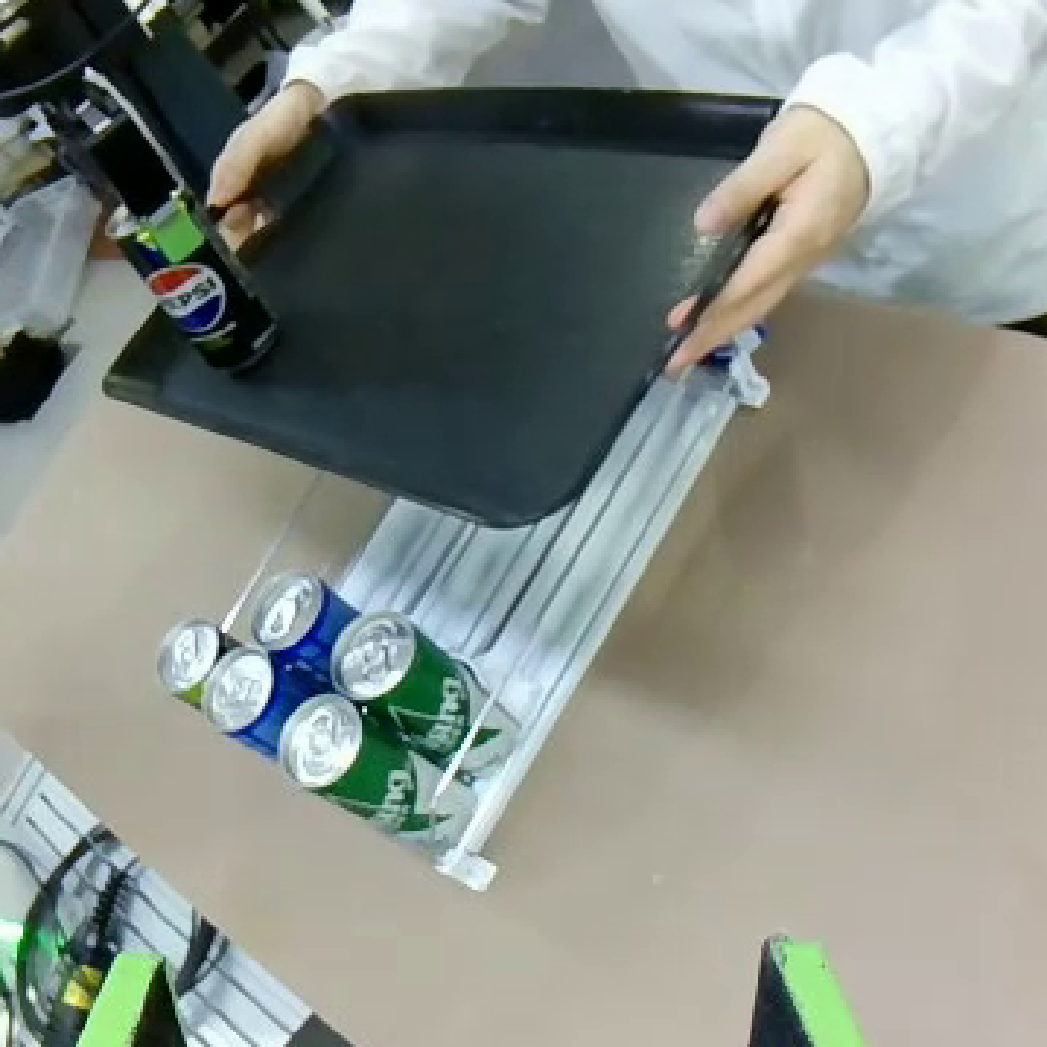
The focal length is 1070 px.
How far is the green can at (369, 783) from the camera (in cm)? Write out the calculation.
Real size: about 4.5 cm
Edges: (350, 810), (400, 742)
Size in the image = sqrt((400 - 350)^2 + (810 - 742)^2) = 84 px
Depth = focal length * real size / size in the image = 1070 * 4.5 / 84 = 57.3 cm
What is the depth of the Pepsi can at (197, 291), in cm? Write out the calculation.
Real size: about 4.9 cm
Edges: (166, 314), (238, 263)
Size in the image = sqrt((238 - 166)^2 + (314 - 263)^2) = 88 px
Depth = focal length * real size / size in the image = 1070 * 4.9 / 88 = 59.6 cm
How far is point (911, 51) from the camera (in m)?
0.483
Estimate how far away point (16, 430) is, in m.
2.979
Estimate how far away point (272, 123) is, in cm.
68.3
